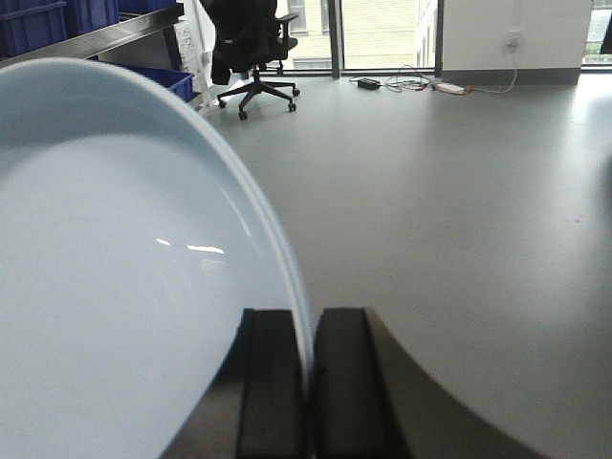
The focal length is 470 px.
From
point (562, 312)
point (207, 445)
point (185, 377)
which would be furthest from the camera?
point (562, 312)

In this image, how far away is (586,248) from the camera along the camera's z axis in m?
1.70

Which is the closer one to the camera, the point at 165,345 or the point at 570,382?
the point at 165,345

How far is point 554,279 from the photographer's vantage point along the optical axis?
157.7 centimetres

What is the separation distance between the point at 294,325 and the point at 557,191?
2.24m

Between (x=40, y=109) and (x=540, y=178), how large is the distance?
2345 mm

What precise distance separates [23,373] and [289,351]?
11.1 centimetres

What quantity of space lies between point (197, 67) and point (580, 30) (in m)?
2.65

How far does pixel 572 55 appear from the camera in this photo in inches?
128.91

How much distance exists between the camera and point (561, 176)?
2170 mm

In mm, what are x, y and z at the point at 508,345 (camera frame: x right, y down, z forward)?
(580, 377, 1356)

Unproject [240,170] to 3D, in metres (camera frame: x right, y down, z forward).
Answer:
(-0.018, -0.012, 0.130)

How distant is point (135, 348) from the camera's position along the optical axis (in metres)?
0.15

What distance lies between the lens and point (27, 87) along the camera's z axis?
145 millimetres

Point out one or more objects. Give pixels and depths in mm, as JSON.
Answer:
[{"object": "large pale bluish-white plate", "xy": [106, 288], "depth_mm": 156}]

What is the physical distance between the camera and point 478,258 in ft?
5.62

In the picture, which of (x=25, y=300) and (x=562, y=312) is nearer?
(x=25, y=300)

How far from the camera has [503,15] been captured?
3319mm
